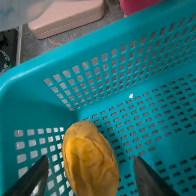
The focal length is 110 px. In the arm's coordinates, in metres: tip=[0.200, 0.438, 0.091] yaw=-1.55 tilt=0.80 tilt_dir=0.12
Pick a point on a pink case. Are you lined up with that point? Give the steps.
Pink case: pixel (67, 17)
Spot straight below the gripper: (95, 156)
Error right in the image ≈ -0.058 m
Error up in the image ≈ 0.231 m
Image right, in the arm's axes = (cos(yaw), sin(yaw)) = (cos(-1.55), sin(-1.55)) = (0.021, -1.000)
Image up, in the arm's axes = (-sin(yaw), cos(yaw)) = (1.000, 0.021)
Move = error right × image right + error up × image up = -0.058 × (0.021, -1.000) + 0.231 × (1.000, 0.021) = (0.230, 0.063) m
New position = tip + move = (0.200, 0.438) + (0.230, 0.063) = (0.430, 0.501) m
Length of the move = √(0.230² + 0.063²) = 0.238 m
Lined up (within 0.02 m)? 0.238 ≥ 0.02, so no
